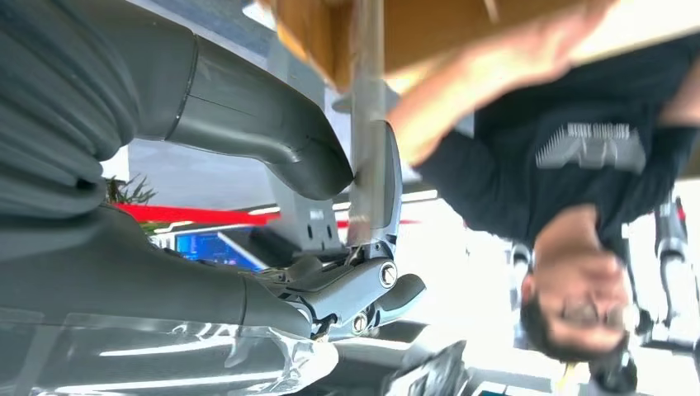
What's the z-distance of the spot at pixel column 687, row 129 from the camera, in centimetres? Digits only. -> 71.4
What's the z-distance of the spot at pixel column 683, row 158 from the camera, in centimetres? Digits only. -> 71.4
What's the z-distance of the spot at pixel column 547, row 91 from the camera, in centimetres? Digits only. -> 72.7
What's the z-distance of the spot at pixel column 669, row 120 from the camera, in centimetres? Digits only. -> 72.2
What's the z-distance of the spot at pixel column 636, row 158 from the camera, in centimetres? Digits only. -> 74.3
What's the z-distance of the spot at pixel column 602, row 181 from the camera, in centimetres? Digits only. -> 74.1
